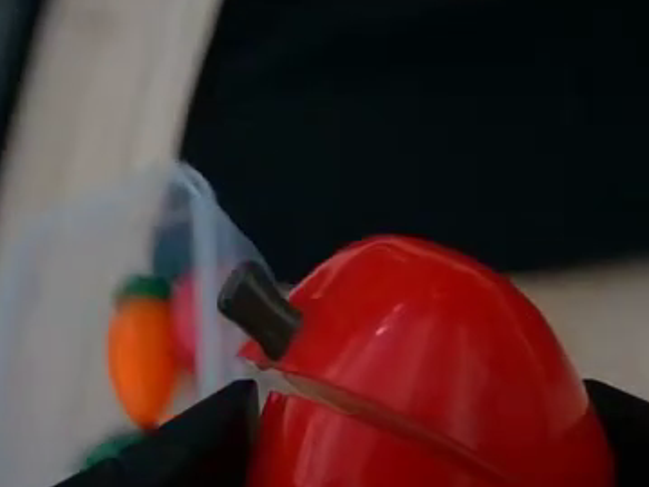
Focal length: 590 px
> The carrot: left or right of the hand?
left
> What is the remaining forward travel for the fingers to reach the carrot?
0.145 m
